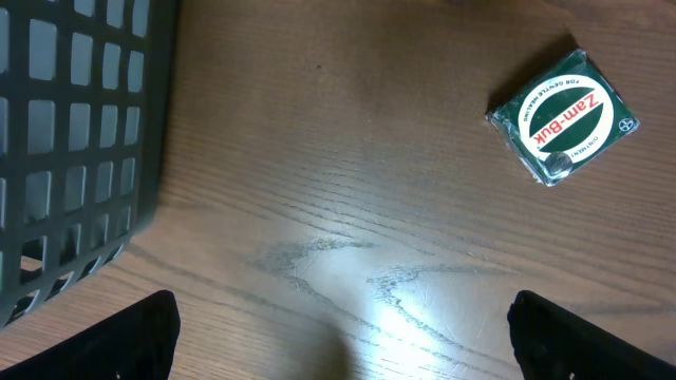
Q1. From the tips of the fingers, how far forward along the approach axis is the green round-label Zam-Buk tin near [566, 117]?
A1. 143 millimeters

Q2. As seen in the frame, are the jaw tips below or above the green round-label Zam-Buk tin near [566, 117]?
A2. Below

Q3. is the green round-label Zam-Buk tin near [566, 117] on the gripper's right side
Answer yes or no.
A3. Yes

